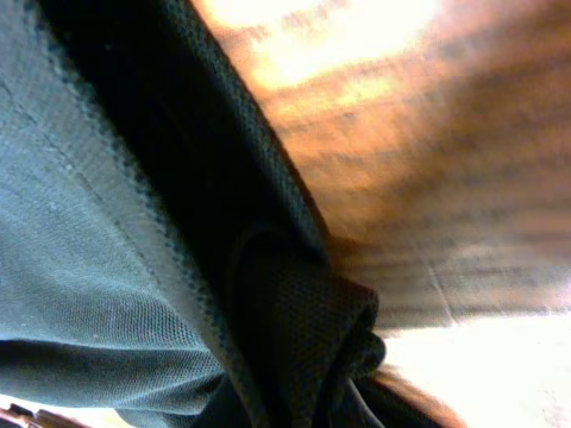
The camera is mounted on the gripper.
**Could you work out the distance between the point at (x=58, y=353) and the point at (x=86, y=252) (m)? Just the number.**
0.078

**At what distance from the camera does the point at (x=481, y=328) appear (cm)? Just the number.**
6.8

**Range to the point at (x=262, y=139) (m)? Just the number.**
0.058

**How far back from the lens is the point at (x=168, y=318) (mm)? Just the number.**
103

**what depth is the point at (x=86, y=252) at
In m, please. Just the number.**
0.103

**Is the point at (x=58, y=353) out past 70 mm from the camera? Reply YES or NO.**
YES

